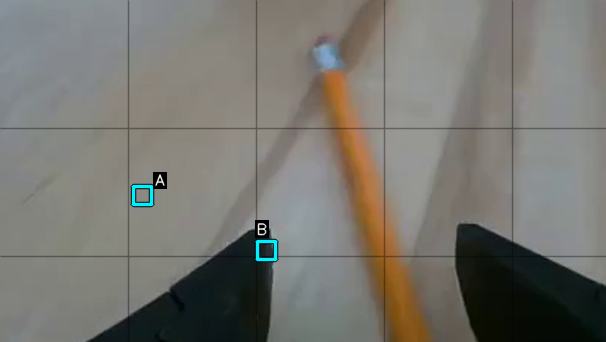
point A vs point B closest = point B
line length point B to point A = 5.1 cm
